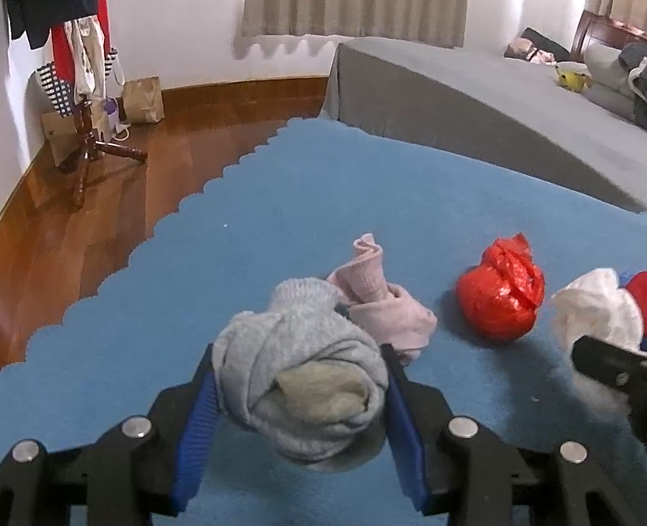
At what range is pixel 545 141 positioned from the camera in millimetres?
838

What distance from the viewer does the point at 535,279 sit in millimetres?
224

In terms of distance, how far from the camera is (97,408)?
6.93 inches

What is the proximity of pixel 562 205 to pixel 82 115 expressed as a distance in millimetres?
1612

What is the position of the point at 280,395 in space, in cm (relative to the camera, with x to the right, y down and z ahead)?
(-1.1, 3.4, 9.6)

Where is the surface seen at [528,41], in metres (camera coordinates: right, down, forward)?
(1.729, -1.821, 2.500)

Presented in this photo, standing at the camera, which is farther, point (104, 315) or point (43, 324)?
point (43, 324)

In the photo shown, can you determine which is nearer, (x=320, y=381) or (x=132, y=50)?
(x=320, y=381)

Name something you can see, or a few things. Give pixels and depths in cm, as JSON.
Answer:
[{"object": "grey bed", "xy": [520, 125], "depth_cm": 90.9}, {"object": "balled grey sock", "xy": [299, 384], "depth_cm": 9.4}, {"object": "pink sock", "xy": [384, 302], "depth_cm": 21.1}, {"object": "blue cloth", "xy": [173, 289], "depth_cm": 25.7}, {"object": "wooden floor", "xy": [97, 201], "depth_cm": 133.5}, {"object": "coat stand", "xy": [84, 126], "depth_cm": 129.3}]

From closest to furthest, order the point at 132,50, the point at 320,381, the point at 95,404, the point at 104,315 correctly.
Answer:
the point at 320,381
the point at 95,404
the point at 104,315
the point at 132,50

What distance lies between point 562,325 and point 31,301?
1.230 metres

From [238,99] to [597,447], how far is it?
243.0 cm

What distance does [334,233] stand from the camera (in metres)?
0.317

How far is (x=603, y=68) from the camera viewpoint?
137.2cm

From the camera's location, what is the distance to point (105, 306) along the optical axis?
0.239 m

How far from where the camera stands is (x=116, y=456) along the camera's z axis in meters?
0.061

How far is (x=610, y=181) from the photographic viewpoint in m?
0.681

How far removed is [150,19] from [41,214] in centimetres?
129.6
